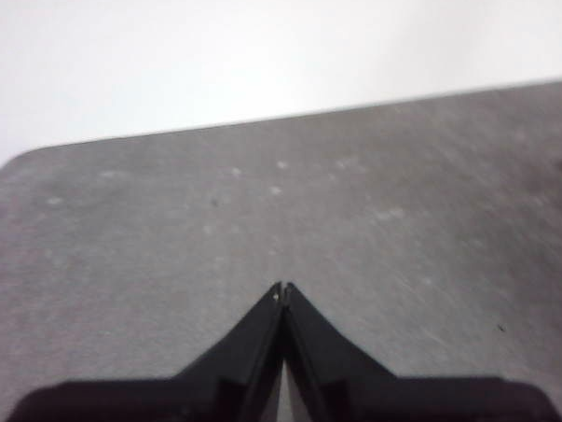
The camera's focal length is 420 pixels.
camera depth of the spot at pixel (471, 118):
0.657 metres
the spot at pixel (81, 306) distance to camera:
0.373 metres
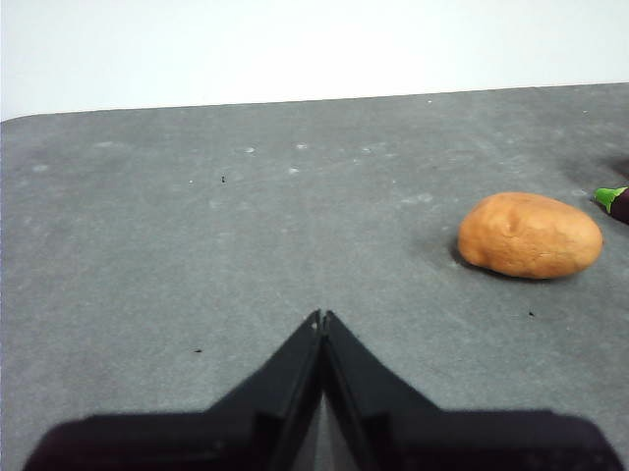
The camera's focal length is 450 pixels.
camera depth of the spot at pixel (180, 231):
0.393 metres
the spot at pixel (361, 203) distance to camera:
0.432 metres
